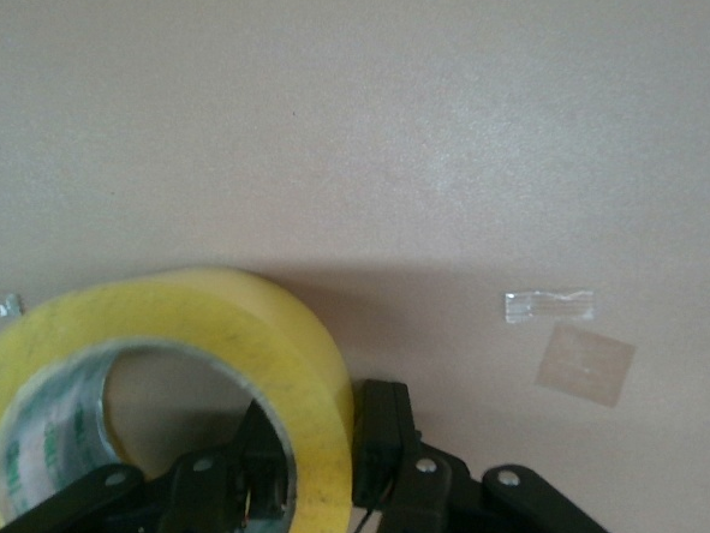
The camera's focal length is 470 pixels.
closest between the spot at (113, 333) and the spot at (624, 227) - The spot at (113, 333).
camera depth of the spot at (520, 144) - 16 centimetres.
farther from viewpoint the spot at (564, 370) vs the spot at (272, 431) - The spot at (564, 370).
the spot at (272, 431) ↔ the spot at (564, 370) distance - 10 centimetres.
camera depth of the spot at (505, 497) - 10 centimetres.
